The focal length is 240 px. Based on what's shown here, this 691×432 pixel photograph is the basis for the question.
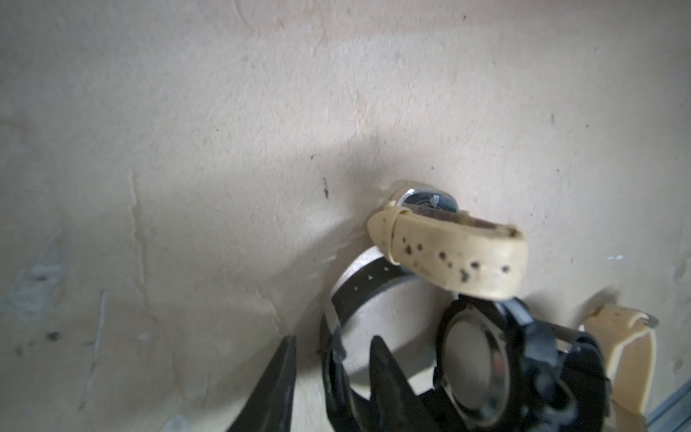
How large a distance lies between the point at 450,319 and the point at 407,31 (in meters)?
0.118

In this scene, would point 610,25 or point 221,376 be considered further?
point 610,25

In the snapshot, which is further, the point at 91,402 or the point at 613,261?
the point at 613,261

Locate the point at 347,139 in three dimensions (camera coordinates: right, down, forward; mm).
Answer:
(5, -26, 95)

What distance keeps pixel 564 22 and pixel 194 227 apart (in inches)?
7.43

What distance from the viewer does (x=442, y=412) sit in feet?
0.323

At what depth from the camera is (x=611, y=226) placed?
0.146m

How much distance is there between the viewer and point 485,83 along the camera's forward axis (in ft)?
0.359

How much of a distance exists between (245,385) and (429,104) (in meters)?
0.133

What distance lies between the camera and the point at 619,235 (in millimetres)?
150

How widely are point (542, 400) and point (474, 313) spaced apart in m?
0.030

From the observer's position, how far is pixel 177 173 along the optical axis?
8.1 centimetres

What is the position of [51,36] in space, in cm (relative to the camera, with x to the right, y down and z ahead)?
(-8.0, -4.6, 6.9)

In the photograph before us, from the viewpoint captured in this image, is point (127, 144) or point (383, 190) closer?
point (127, 144)

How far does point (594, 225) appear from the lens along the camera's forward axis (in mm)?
142

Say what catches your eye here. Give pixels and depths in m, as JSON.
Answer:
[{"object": "cream-strapped watch", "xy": [448, 257], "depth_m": 0.060}, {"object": "chunky black watch", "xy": [470, 366], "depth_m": 0.092}]

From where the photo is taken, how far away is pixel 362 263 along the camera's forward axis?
0.342 feet

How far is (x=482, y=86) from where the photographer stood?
10.9cm
